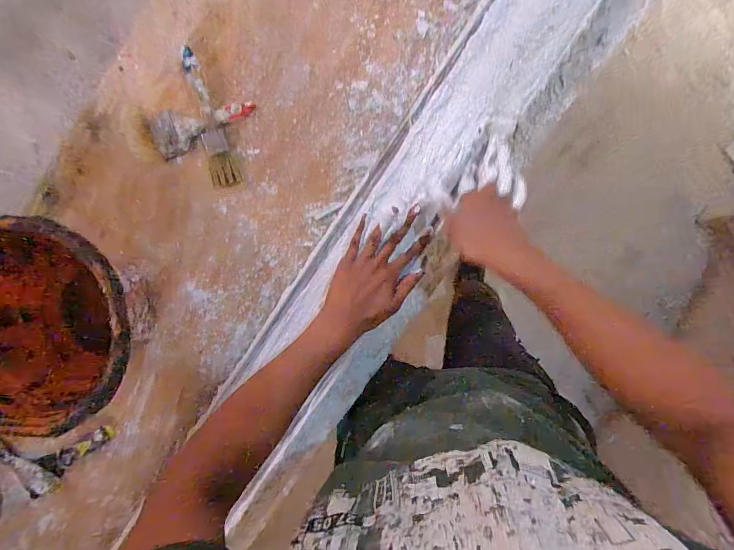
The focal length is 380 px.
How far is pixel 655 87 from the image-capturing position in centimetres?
137.8

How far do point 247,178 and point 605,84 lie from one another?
4.744 ft

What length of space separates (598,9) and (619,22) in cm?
5.8

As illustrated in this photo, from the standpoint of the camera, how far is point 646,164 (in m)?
1.500

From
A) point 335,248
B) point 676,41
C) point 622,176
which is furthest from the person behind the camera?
point 622,176

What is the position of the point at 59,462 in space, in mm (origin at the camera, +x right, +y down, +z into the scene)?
(-516, 316, 632)

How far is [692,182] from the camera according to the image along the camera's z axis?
1.435 metres

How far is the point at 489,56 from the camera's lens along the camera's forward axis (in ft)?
1.641

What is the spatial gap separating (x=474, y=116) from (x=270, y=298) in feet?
1.291

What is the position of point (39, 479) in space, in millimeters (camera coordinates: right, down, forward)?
(-541, 338, 622)

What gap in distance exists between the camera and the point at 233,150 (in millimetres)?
570

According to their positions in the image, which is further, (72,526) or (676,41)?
(676,41)

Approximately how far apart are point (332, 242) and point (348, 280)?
0.075 meters

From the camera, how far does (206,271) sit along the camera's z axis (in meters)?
0.590

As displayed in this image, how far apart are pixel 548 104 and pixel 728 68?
1.331 metres

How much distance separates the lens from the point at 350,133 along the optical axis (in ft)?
1.868

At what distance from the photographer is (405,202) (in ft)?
1.696

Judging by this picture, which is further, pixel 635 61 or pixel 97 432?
pixel 635 61

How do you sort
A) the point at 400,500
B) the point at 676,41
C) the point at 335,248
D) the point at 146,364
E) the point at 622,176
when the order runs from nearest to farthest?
the point at 400,500 < the point at 335,248 < the point at 146,364 < the point at 676,41 < the point at 622,176

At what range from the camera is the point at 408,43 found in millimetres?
557

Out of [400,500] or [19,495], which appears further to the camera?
[19,495]

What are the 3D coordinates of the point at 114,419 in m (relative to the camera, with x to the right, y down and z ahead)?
(-0.404, 0.232, 0.603)

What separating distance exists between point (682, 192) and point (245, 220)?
66.49 inches
